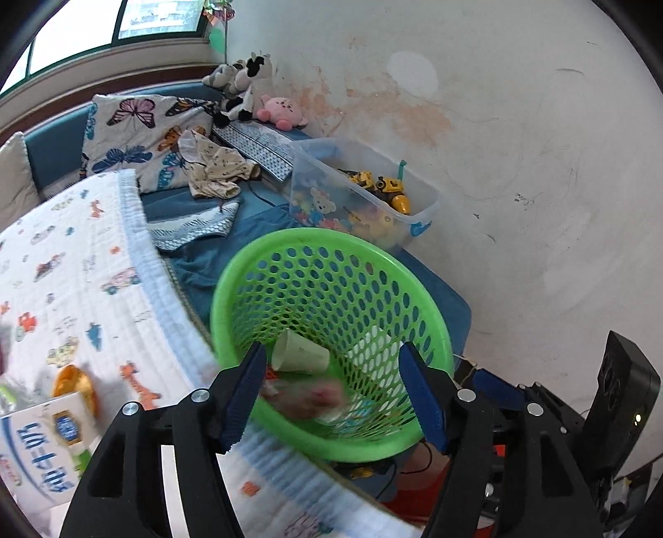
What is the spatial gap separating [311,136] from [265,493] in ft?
3.742

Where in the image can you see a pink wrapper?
[319, 397]

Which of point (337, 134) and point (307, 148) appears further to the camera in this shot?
point (337, 134)

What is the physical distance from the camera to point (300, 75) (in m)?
0.832

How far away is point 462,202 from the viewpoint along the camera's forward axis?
717 millimetres

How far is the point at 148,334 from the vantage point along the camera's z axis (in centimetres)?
18.3

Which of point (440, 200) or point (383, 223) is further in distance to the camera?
point (440, 200)

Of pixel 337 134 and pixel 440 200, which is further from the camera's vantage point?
pixel 337 134

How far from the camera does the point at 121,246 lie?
22.8cm

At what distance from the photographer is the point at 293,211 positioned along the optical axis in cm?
82.5

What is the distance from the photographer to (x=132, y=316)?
18.6 centimetres

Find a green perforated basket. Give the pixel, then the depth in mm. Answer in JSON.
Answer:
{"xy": [431, 315], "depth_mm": 314}

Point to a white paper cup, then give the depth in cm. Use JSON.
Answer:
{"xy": [301, 354], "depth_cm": 41.1}

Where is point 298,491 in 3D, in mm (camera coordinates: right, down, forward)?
(-24, 156, 142)

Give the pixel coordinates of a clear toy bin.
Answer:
(361, 199)

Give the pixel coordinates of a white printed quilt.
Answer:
(71,290)

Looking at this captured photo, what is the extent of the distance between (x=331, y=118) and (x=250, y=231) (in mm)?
571

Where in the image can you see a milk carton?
(39,447)

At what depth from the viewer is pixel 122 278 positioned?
0.205 meters

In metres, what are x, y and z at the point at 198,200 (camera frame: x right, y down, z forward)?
(-0.455, -0.278, 0.762)

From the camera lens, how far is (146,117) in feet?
2.104

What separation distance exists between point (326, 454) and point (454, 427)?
0.437 feet

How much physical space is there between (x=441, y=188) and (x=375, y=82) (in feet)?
1.475
